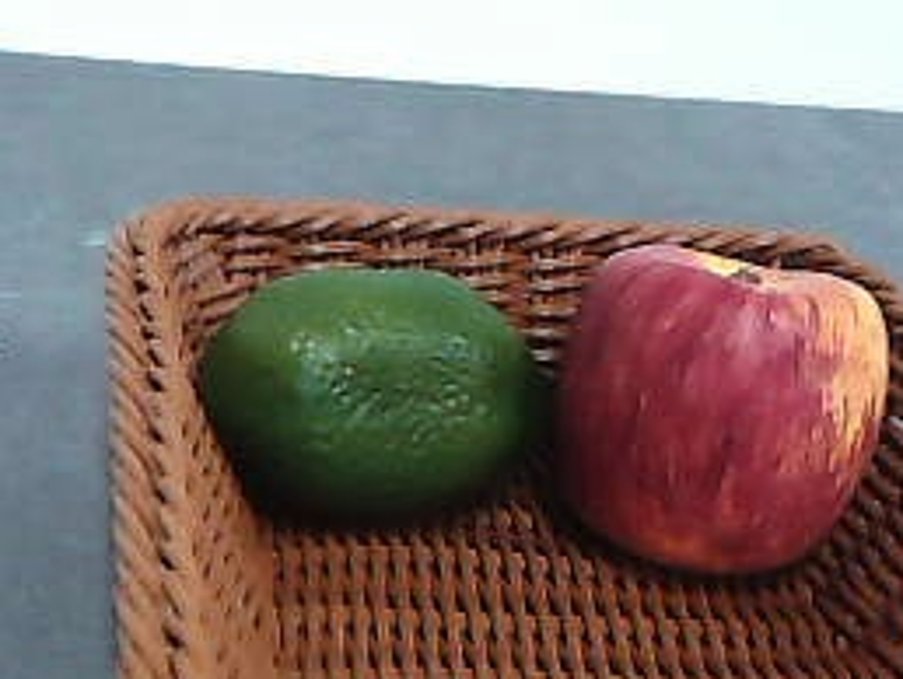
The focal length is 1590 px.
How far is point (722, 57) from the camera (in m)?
0.717
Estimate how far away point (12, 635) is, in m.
0.340
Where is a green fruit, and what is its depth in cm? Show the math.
Position in the image: (369, 390)
Opposite edges: (371, 271), (371, 519)
Size in the image = 519 − 271 = 248 px
Real size ≈ 5.7 cm
Depth = focal length × real size ÷ size in the image = 1590 × 5.7 ÷ 248 = 36.5 cm
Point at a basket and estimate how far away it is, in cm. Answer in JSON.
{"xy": [299, 666], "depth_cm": 32.9}
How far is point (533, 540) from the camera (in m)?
0.378
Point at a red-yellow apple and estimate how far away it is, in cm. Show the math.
Position in the image: (719, 379)
Opposite edges: (561, 385), (874, 443)
Size in the image = √((874 − 561)² + (443 − 385)²) = 318 px
Real size ≈ 6.8 cm
Depth = focal length × real size ÷ size in the image = 1590 × 6.8 ÷ 318 = 34.0 cm
